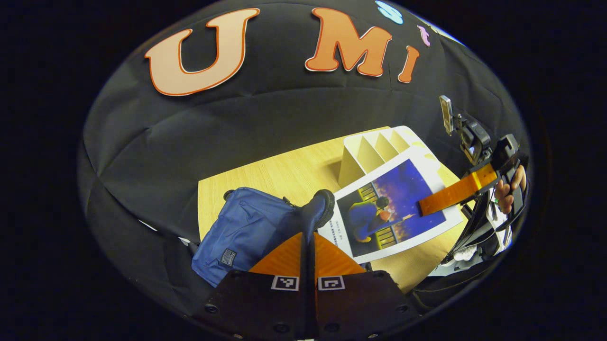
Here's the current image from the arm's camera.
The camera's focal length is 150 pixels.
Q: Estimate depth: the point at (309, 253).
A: 10.4 cm
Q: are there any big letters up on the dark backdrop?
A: yes, there are some big letters up there.
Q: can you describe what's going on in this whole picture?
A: it's a fisheye view from a gripper over a light wooden table with a blue bag, a poster-like print and a beige organizer with slots on it. black fabric hangs behind the table with big letters on it, and another gripper-like device is off to the right.
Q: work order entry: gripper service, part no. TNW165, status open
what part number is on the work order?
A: TNW165
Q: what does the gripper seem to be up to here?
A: it looks like it's reaching for or handling the blue bag on the table.
